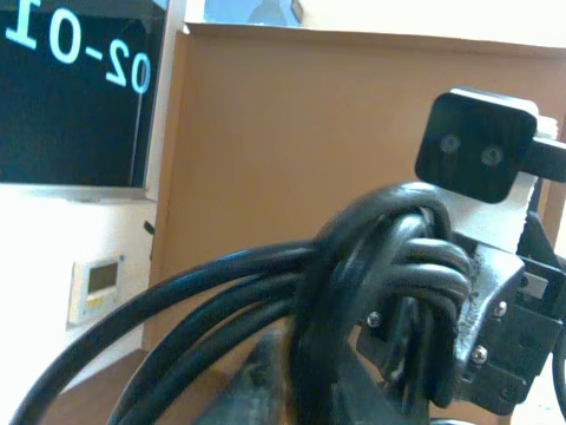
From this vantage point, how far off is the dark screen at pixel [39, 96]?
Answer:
About 67.7 cm.
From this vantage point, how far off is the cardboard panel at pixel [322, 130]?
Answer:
About 83.1 cm.
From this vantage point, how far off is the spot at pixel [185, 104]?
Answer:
About 93.5 cm.
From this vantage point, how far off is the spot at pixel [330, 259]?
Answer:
About 9.1 cm.
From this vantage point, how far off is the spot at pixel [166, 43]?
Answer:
About 94.5 cm.
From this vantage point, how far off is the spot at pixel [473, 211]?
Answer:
About 17.4 cm.
